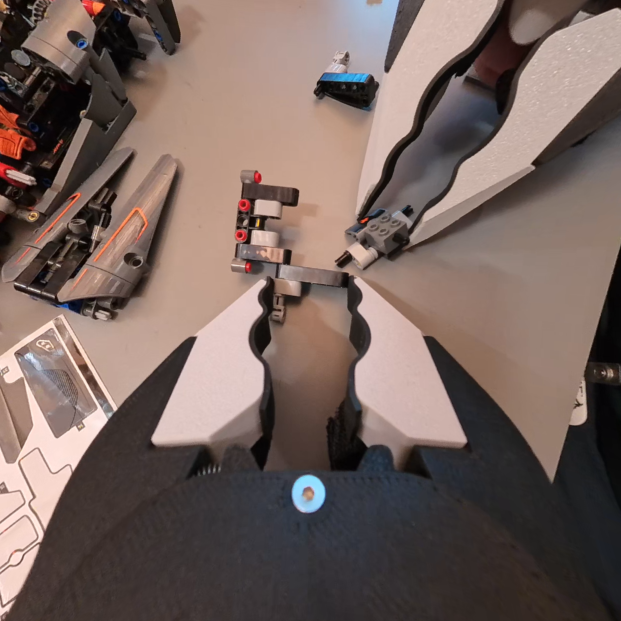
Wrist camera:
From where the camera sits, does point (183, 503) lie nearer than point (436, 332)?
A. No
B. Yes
B
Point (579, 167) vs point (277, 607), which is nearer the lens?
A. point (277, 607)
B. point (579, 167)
A
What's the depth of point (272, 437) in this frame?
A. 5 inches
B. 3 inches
A
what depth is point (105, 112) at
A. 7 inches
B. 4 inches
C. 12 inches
A
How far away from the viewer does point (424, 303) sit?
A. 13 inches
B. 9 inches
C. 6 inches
C
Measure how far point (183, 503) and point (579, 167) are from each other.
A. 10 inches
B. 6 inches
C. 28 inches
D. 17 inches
A
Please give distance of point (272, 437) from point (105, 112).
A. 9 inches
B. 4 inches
A
